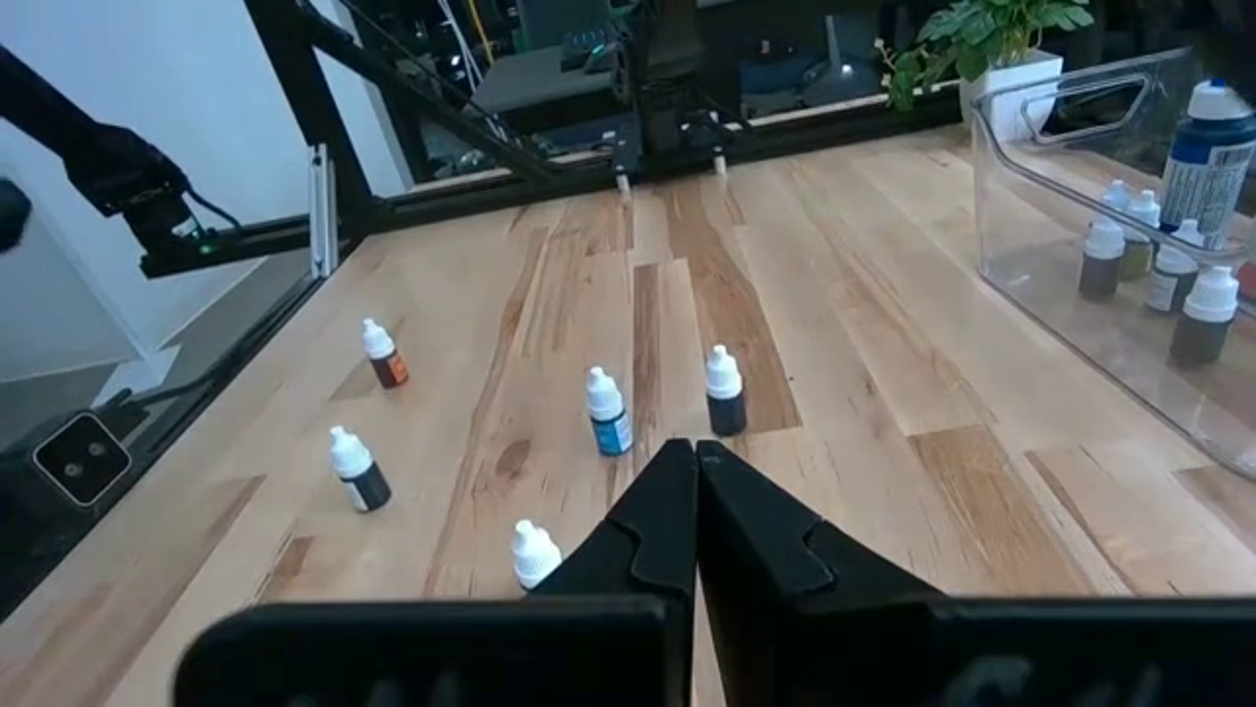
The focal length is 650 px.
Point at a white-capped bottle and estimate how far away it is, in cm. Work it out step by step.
Pixel: (727, 395)
Edge pixels: (719, 346), (729, 434)
Size in the image = √((729 - 719)² + (434 - 346)²) = 89 px
True size ≈ 4.6 cm
Distance from the camera = focal length × true size / size in the image = 650 × 4.6 / 89 = 33.6 cm
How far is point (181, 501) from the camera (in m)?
0.373
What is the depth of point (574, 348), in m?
0.439
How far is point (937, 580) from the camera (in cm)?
23.9
